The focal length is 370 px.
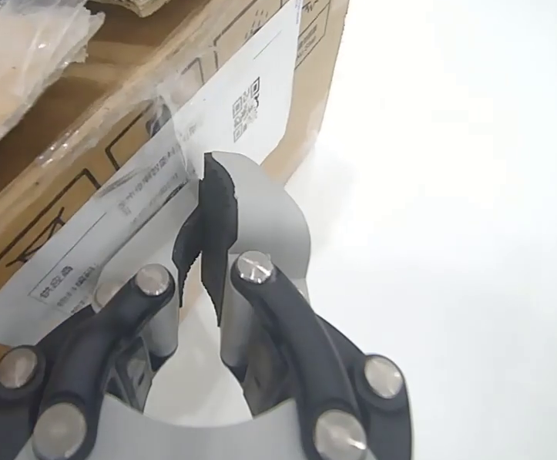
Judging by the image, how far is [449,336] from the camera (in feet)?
0.705

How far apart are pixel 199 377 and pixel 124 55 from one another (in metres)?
0.169

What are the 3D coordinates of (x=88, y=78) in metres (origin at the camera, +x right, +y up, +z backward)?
(-0.043, 0.034, -0.074)

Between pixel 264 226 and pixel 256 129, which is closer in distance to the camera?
pixel 264 226

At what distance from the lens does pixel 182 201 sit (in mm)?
108

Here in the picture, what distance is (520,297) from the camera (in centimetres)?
22.5

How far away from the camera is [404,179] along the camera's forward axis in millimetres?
249

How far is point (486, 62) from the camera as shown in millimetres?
291

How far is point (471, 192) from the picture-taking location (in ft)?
0.814

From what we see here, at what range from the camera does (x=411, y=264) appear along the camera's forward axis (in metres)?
0.228

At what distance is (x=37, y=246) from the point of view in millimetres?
75

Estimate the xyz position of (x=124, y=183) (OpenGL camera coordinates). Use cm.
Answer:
(-4.0, 1.1, -8.9)

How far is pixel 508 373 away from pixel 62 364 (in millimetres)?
217

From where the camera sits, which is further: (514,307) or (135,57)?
(514,307)

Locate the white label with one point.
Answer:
(222,114)

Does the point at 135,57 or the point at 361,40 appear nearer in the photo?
the point at 135,57

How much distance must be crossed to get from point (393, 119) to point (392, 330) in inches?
5.58

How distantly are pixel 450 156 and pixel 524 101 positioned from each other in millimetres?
80
